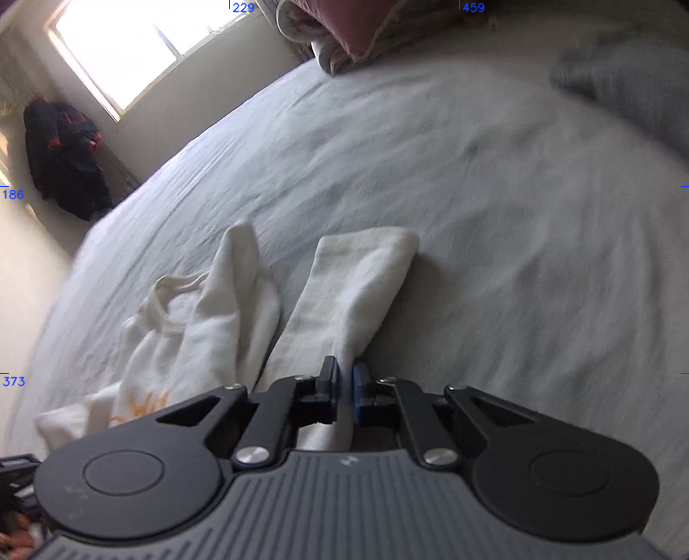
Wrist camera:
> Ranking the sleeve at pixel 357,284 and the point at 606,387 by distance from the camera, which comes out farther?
The sleeve at pixel 357,284
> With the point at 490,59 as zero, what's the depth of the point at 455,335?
Approx. -0.169 metres
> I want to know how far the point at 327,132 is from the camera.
Approx. 0.392 metres
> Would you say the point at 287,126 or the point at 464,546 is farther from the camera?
The point at 287,126
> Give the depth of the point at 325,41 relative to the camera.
Approx. 0.606 metres
